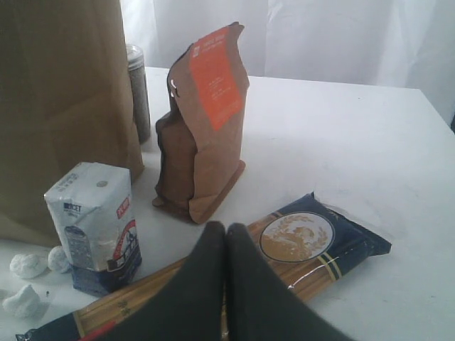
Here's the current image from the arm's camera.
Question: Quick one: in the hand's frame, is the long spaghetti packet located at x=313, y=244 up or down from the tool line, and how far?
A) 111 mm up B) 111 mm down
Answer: B) 111 mm down

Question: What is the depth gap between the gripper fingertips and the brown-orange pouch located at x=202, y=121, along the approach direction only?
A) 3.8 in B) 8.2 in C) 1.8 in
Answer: B) 8.2 in

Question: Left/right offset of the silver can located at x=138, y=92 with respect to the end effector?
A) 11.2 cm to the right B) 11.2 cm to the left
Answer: B) 11.2 cm to the left

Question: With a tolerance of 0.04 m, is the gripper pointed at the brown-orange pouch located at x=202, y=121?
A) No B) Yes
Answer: B) Yes

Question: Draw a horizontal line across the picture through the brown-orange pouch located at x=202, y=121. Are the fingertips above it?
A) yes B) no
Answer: B) no

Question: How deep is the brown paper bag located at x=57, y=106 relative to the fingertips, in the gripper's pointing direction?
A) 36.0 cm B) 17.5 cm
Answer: B) 17.5 cm

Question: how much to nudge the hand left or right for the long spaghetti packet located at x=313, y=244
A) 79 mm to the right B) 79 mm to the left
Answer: A) 79 mm to the right

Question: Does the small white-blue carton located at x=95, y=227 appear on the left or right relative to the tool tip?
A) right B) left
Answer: B) left

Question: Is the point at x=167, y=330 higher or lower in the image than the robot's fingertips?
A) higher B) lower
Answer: B) lower

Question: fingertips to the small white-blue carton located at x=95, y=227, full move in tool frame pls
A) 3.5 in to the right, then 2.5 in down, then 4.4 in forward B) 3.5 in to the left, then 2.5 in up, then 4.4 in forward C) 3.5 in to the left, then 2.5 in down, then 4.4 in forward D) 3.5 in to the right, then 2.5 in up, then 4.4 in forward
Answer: C) 3.5 in to the left, then 2.5 in down, then 4.4 in forward

